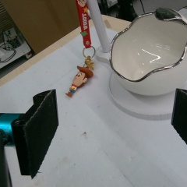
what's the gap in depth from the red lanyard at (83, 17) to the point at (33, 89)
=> about 9.2 cm
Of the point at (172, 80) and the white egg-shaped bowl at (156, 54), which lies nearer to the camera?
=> the point at (172, 80)
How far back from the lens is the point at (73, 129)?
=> about 29.7 cm
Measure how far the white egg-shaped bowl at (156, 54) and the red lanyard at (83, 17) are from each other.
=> about 15.5 cm
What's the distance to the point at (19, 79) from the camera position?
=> about 46.9 cm
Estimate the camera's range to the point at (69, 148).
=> about 27.5 cm
